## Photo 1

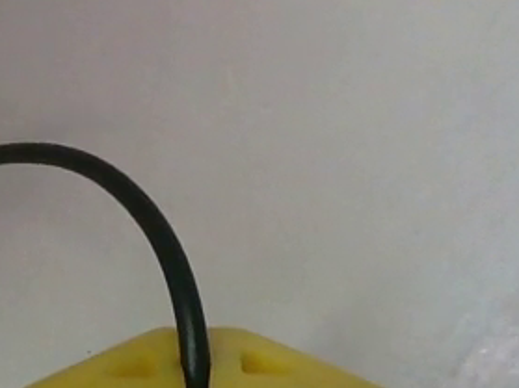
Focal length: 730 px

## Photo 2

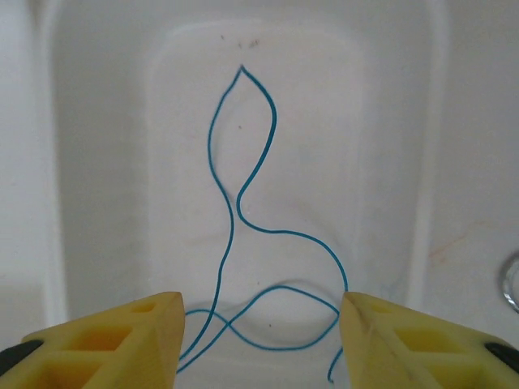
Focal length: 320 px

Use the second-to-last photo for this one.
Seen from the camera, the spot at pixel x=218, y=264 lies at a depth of 13.8 centimeters.
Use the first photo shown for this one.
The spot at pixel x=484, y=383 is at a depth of 14.0 centimeters.
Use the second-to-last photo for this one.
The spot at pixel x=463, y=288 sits 13.7 centimeters from the camera.
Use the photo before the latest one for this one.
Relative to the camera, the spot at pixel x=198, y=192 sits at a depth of 13.5 centimeters.
